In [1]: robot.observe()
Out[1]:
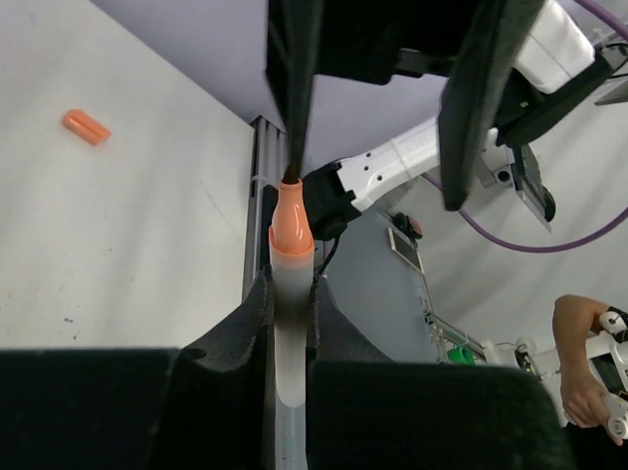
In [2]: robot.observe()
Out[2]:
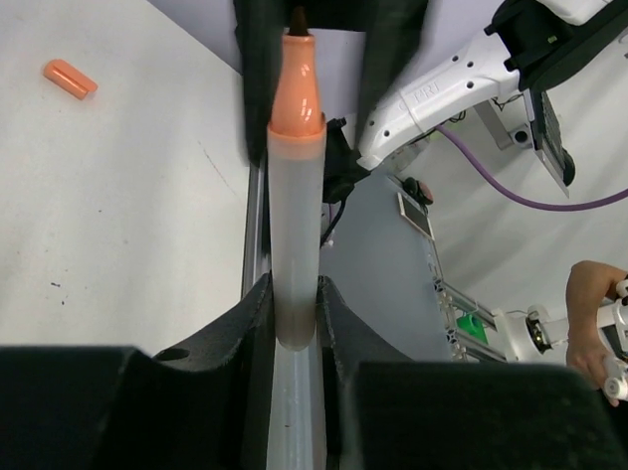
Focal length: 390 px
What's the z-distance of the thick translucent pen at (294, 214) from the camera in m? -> Looks like 0.104 m.
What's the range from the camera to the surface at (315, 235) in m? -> Roughly 0.113 m from the viewpoint.
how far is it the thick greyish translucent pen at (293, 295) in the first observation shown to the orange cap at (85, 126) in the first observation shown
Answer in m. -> That's roughly 0.402 m.
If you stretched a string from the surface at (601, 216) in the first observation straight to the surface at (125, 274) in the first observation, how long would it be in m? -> Somewhere around 1.393 m.
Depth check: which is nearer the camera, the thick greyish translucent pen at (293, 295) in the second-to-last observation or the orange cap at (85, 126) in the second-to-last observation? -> The thick greyish translucent pen, I think.
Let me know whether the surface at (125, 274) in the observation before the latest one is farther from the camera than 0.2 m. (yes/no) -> Yes
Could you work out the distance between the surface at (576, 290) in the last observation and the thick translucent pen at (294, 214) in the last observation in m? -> Estimated: 1.093 m.
